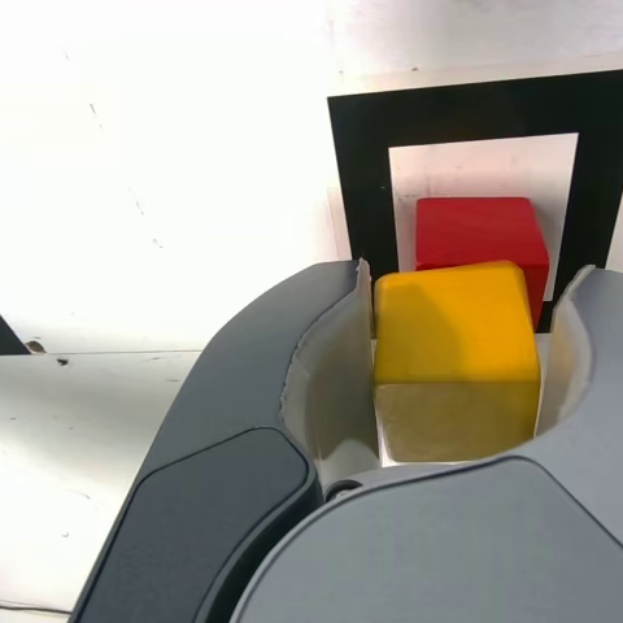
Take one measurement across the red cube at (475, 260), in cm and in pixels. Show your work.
True size: about 3.9 cm
Edge pixels: (415, 260), (548, 260)
Size in the image = 548 - 415 = 133 px
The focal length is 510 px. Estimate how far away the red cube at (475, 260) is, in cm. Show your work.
Distance = focal length * true size / size in the image = 510 * 3.9 / 133 = 15.0 cm
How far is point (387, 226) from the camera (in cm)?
18.9
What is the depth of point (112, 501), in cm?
34.7
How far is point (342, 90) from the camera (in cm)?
15.8
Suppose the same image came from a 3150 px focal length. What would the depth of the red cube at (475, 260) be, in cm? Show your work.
Distance = focal length * true size / size in the image = 3150 * 3.9 / 133 = 92.4 cm
